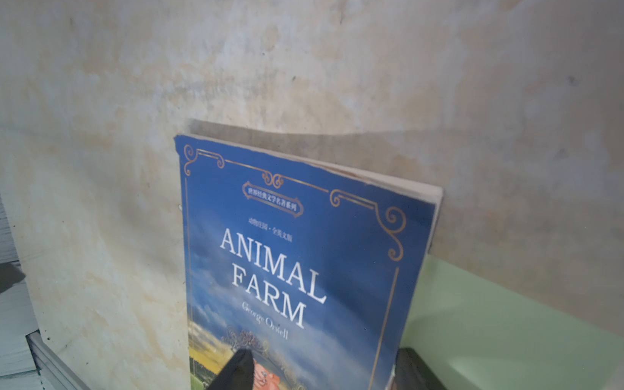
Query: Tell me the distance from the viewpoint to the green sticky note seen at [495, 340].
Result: 92 millimeters or so.
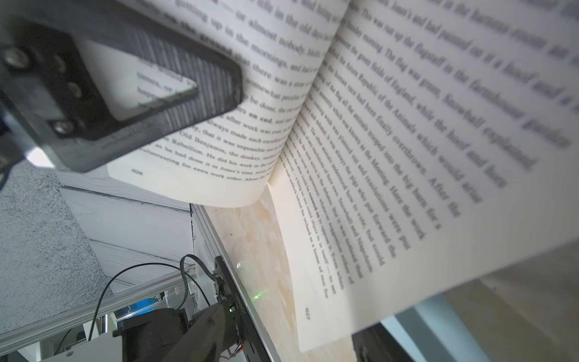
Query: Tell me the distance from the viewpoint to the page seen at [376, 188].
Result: 98 millimeters or so.
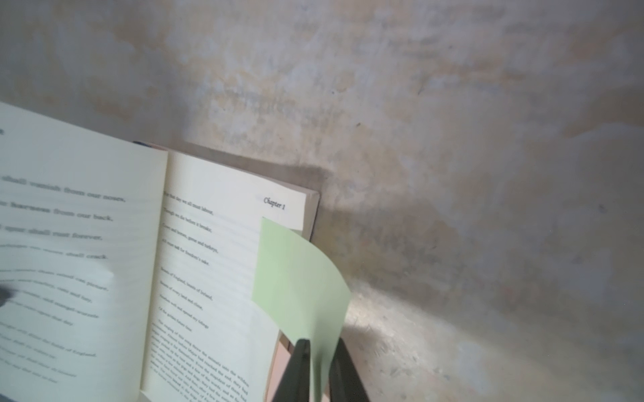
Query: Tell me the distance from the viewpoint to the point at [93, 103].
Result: 189 millimeters or so.
